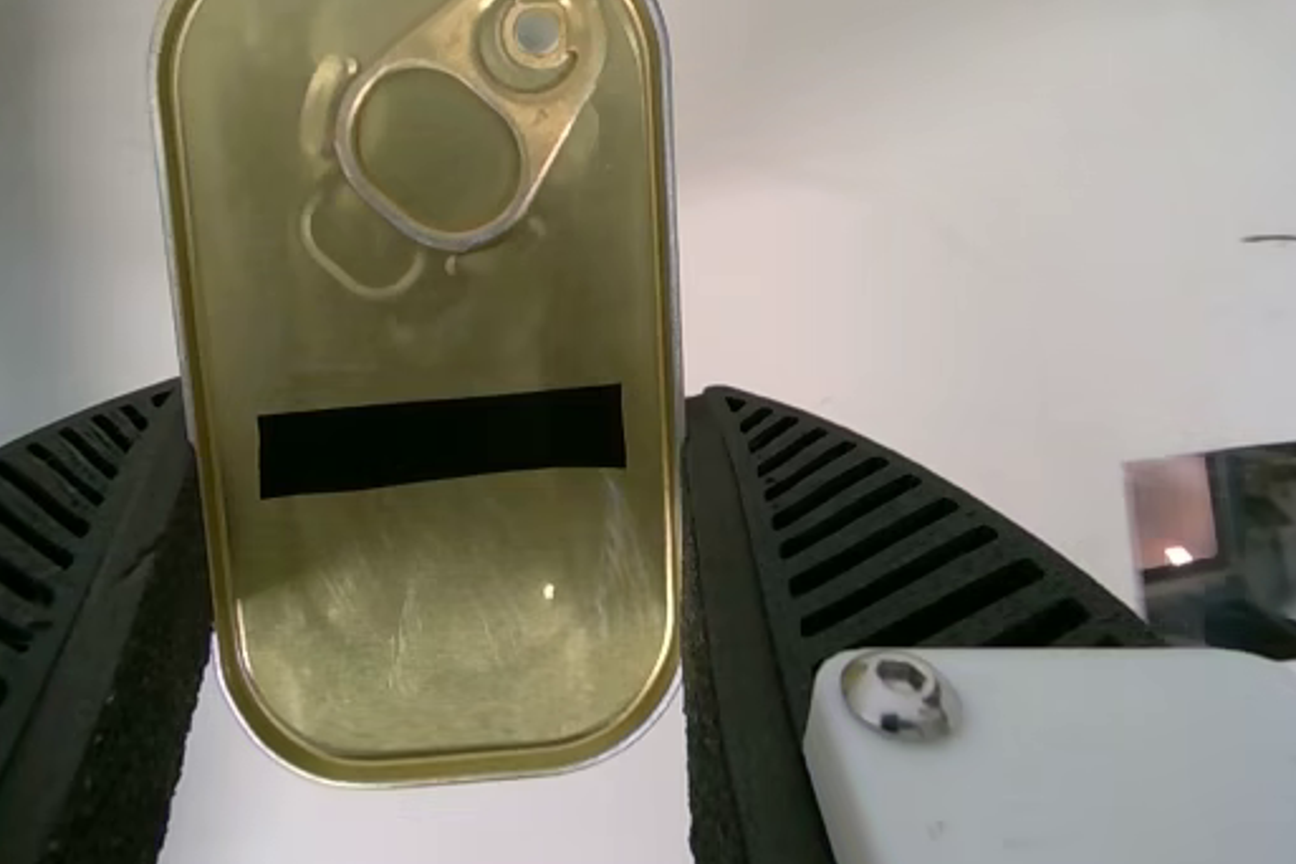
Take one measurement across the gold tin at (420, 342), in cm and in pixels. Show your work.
Physical size ≈ 5.6 cm
Edges: (180, 355), (677, 330)
Size in pixels = √((677 - 180)² + (355 - 330)²) = 498 px
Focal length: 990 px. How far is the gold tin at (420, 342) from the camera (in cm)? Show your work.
Distance from the camera = focal length · physical size / size in pixels = 990 · 5.6 / 498 = 11.1 cm
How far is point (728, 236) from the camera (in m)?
0.271
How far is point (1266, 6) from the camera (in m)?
0.270
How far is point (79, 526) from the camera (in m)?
0.098
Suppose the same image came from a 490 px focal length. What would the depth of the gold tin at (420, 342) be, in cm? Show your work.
Distance from the camera = focal length · physical size / size in pixels = 490 · 5.6 / 498 = 5.5 cm
